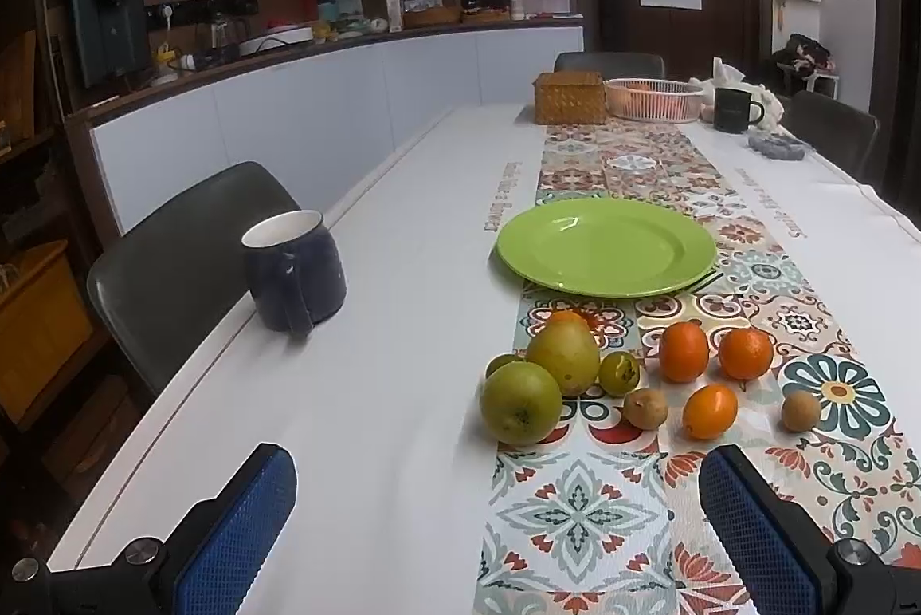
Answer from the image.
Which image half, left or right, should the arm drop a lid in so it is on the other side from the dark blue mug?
right
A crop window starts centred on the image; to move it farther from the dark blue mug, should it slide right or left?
right
